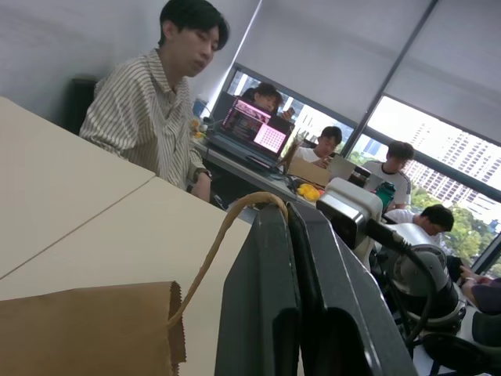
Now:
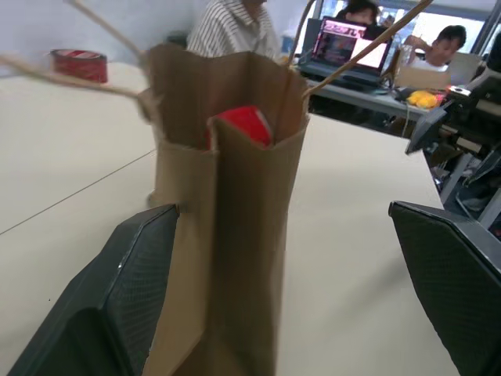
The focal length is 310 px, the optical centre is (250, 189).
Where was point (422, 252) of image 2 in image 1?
on the gripper
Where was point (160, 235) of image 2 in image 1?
on the gripper
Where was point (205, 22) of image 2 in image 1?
[122, 79]
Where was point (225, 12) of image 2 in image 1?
[146, 74]
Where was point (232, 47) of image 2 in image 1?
[146, 111]
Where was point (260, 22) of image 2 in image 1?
[177, 91]
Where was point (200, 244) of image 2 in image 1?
moved
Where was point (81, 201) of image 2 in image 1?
out of view
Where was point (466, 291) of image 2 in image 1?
on the gripper
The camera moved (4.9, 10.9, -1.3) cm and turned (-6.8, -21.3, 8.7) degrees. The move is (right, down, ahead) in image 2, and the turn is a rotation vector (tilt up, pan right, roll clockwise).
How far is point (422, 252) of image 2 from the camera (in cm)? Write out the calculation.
In image 1: it moves with the camera, so can't triangulate
Estimated depth ≈ 8.3 cm
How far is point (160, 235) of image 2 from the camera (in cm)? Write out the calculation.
In image 1: it moves with the camera, so can't triangulate
Estimated depth ≈ 8.2 cm
